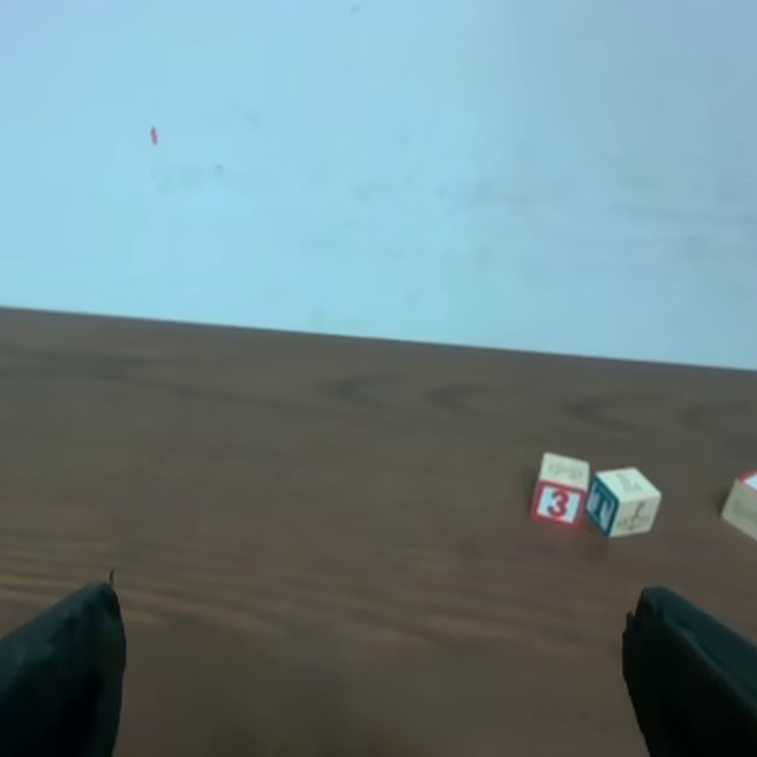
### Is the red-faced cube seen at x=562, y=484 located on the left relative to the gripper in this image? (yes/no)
No.

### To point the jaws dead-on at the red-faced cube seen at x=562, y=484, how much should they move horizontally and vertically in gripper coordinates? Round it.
Right: 0.11 meters / down: 0.17 meters.

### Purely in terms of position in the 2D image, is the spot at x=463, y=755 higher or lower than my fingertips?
Lower.

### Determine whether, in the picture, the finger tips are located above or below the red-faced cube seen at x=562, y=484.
Below.

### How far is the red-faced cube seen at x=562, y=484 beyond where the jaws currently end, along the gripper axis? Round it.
0.28 meters.

